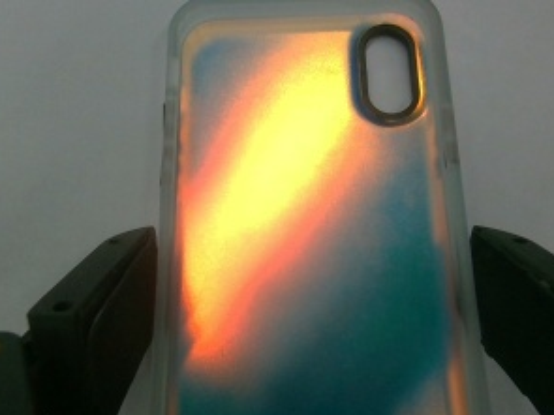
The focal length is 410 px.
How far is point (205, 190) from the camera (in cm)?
9.4
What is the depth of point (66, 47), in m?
0.12
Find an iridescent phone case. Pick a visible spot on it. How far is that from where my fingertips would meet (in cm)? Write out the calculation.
Where the fingertips would meet: at (307, 252), depth ~ 11.4 cm
Iridescent phone case: at (318, 352), depth ~ 8.5 cm
Ahead = object depth - fingertip depth = 8.5 - 11.4 = -2.9 cm
Right of the fingertips ~ 0.0 cm
Down from the fingertips ~ 1.9 cm
Distance = sqrt(ahead**2 + right**2 + down**2) = sqrt((-2.9)**2 + 0.0**2 + 1.9**2) = 3.5 cm
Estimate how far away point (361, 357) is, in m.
0.09
